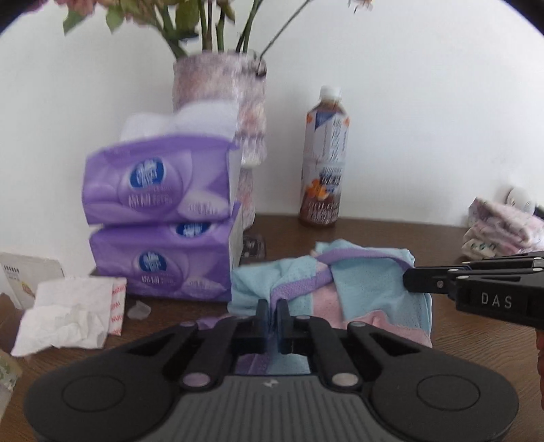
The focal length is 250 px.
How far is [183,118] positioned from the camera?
20.3cm

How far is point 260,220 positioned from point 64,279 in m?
0.28

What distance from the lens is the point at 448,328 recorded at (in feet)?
0.64

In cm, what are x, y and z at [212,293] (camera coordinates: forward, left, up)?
(21.2, 5.1, -4.1)

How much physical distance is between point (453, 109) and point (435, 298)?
36.4cm

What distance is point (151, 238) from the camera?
18.8 cm

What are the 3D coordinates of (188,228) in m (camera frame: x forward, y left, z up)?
(0.194, 0.066, 0.013)

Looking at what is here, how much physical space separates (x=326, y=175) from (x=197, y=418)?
33.4 centimetres

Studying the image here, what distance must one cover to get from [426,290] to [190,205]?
0.19m

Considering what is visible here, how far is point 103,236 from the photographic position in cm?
18.6

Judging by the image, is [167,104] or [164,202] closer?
[164,202]

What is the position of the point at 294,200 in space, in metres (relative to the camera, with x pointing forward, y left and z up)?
(0.418, -0.039, 0.077)

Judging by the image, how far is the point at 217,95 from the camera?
236 mm

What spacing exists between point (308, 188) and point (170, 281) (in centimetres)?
23.5

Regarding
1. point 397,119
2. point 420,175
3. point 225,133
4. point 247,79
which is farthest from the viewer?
point 420,175

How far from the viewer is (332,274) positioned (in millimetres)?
193

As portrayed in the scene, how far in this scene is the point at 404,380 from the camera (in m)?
0.05

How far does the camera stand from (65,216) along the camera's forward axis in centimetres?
43.3

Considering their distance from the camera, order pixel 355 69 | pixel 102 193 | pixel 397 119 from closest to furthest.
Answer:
1. pixel 102 193
2. pixel 355 69
3. pixel 397 119

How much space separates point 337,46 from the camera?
294 mm

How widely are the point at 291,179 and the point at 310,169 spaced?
65mm

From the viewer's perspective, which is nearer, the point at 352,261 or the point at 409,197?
the point at 352,261
